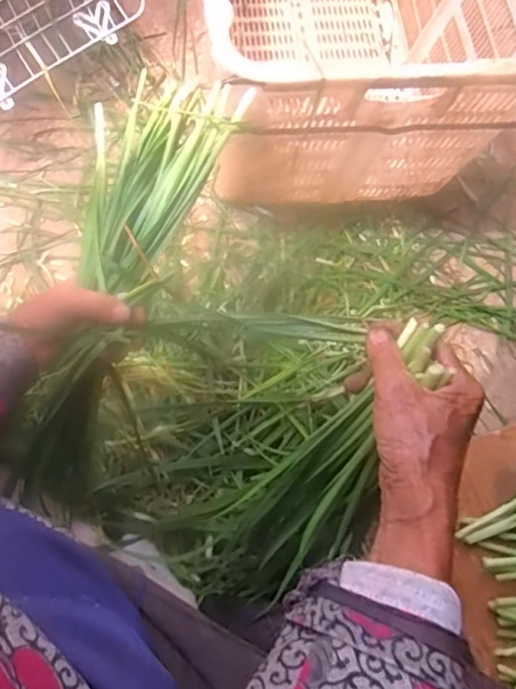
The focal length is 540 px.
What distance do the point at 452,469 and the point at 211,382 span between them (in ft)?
1.547

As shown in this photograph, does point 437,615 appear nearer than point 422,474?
Yes

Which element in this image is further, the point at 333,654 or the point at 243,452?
the point at 243,452

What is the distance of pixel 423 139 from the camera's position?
2.715ft

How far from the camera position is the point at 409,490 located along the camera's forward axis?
1.181 ft

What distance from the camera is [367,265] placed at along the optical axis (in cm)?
97.6

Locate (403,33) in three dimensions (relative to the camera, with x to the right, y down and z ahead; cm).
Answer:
(31.2, -68.7, 118.5)

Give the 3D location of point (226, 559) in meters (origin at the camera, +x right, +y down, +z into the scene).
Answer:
(-0.042, 0.246, 0.647)

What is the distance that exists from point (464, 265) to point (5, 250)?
0.830 m

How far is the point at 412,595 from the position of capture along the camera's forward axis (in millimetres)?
330

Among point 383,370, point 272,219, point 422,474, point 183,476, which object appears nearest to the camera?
point 422,474

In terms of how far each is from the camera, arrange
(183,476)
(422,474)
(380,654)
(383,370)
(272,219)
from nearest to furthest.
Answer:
(380,654) < (422,474) < (383,370) < (183,476) < (272,219)

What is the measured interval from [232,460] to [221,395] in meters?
0.097

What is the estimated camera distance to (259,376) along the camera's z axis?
81.1cm

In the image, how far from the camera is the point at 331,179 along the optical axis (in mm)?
931

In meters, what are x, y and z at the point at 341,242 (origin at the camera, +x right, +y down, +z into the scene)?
(0.141, -0.187, 0.981)

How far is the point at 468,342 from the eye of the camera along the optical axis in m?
0.994

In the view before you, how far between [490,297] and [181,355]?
0.573m

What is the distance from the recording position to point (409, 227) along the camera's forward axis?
102.9 centimetres

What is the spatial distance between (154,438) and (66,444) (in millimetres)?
222

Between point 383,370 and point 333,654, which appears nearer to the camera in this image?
point 333,654

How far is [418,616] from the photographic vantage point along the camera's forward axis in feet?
1.063

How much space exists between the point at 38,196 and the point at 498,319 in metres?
0.860
